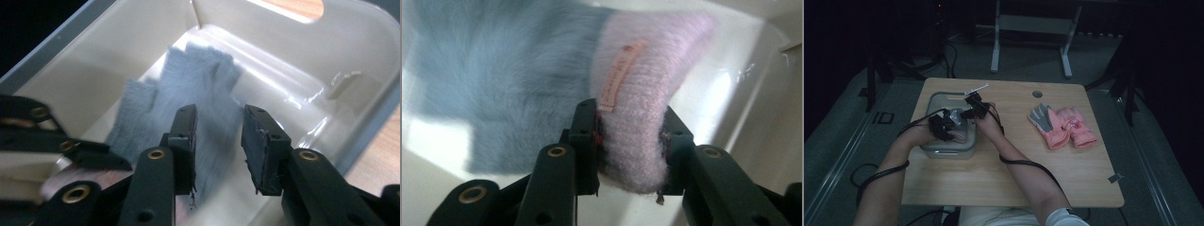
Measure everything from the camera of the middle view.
Query: what depth is the glove near (503, 76) at
Result: Around 13.7 centimetres
Query: Give the depth of point (554, 136) relative to the camera.
Result: Around 11.3 centimetres
Query: the depth at point (478, 46)?
Result: Around 14.1 centimetres
Query: From the camera's viewpoint, is point (751, 165) closer in than point (456, 136)? Reply YES or NO.
Result: YES
Query: Measure the straight-line distance from point (751, 165) to point (554, 136).
Result: Around 11.6 centimetres
Query: From where the camera stands, is point (594, 53) or point (586, 210) closer?
Result: Point (594, 53)
